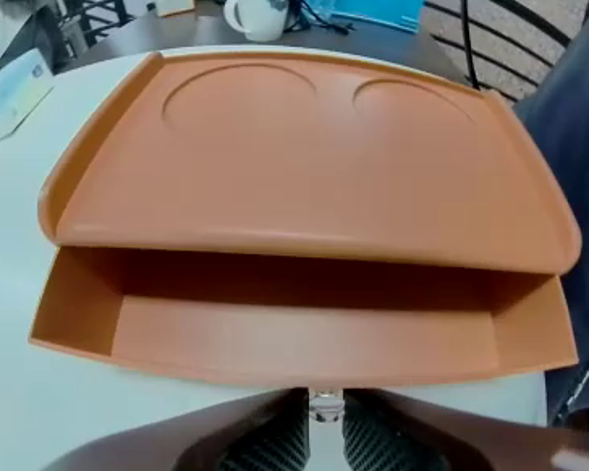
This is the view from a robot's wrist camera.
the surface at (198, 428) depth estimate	2.1 inches
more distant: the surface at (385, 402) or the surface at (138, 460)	The surface at (385, 402)
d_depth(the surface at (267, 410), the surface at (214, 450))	0.9 inches
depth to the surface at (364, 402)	2.9 inches
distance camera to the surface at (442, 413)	2.3 inches
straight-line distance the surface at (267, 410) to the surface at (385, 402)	1.7 inches
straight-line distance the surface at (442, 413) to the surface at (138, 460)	3.5 inches
